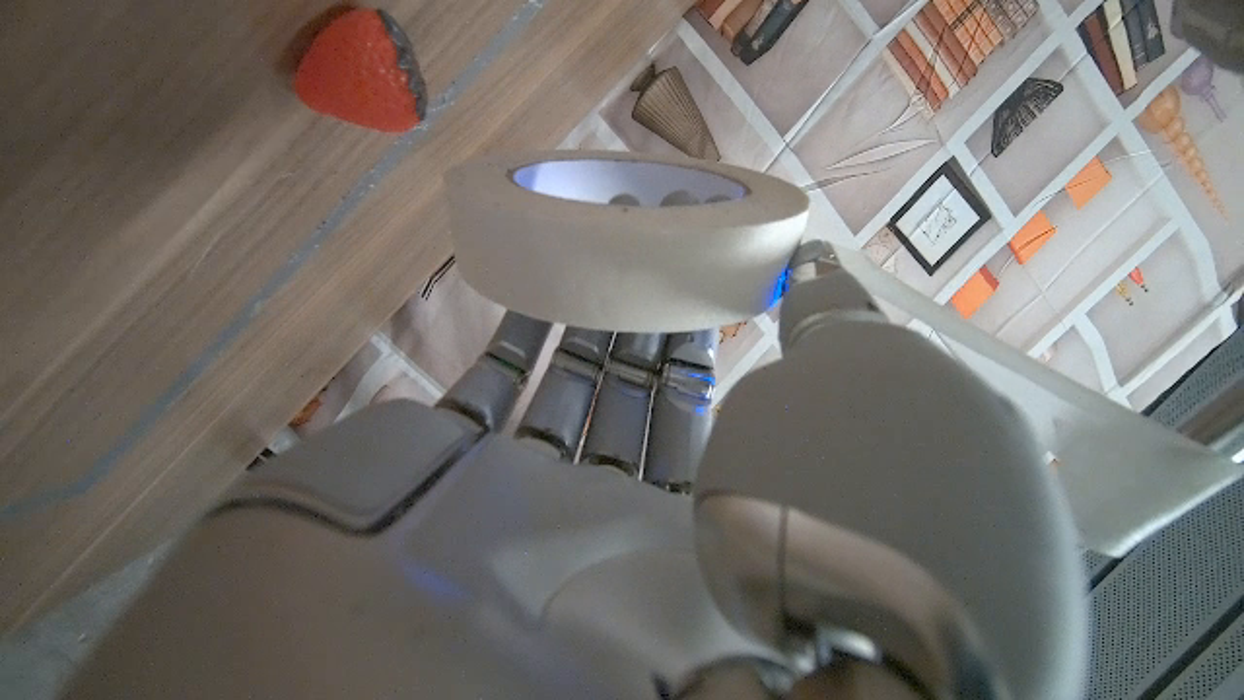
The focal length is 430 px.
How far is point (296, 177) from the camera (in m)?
0.225
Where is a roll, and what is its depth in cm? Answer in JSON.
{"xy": [667, 263], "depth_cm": 9.4}
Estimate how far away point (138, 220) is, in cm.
17.5
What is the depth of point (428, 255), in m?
0.468
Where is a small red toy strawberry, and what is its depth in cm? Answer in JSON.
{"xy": [356, 78], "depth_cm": 17.0}
